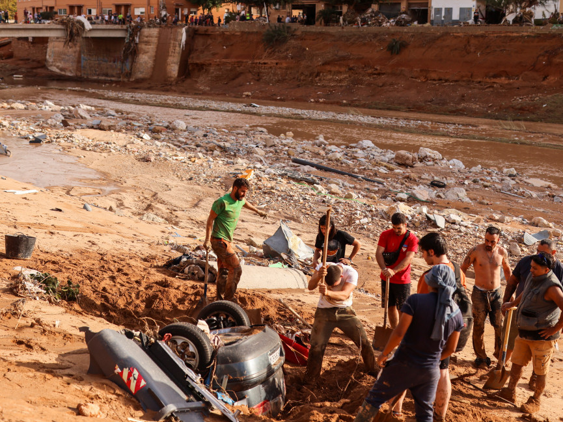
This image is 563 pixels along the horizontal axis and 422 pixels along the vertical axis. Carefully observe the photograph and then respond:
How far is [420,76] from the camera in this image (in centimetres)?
3993

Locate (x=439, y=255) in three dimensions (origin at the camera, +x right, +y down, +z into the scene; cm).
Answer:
(131, 37, 552)

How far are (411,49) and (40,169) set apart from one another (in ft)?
97.4

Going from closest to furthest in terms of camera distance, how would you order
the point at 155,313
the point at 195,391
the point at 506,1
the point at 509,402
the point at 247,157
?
the point at 195,391 → the point at 509,402 → the point at 155,313 → the point at 247,157 → the point at 506,1

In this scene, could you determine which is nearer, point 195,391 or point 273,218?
point 195,391

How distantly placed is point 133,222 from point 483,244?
22.0 ft

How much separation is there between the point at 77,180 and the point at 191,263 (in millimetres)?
7117

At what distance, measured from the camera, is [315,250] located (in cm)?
718

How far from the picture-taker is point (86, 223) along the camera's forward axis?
36.2ft

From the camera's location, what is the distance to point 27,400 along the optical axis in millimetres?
4315

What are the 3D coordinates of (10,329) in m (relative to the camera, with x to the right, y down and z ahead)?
(-2.50, 1.10, 6.02)

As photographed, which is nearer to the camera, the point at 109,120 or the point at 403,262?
the point at 403,262

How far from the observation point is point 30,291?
698cm

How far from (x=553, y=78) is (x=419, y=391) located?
115 feet

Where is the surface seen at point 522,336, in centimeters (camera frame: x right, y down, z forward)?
(218, 114, 601)

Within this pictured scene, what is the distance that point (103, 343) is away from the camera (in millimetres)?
5035

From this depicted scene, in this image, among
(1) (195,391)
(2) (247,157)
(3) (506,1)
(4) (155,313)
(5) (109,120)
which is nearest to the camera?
(1) (195,391)

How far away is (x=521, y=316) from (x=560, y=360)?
1666 millimetres

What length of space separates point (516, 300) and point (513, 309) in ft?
0.49

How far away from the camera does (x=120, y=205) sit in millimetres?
13152

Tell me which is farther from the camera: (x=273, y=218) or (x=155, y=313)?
(x=273, y=218)

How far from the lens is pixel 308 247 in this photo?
422 inches

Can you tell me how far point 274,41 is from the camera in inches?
1818
